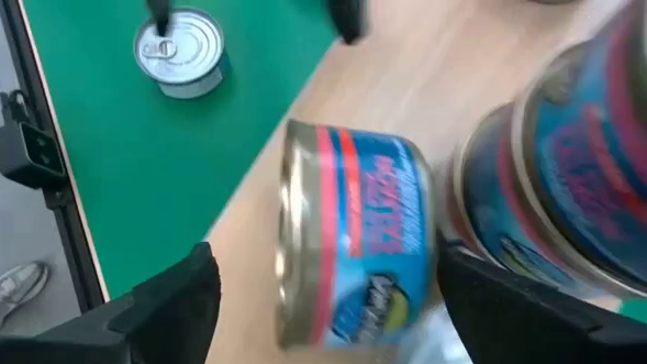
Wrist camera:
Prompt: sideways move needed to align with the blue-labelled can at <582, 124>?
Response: Probably 2.3in right.

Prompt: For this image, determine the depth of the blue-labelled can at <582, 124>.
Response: Around 3.4in.

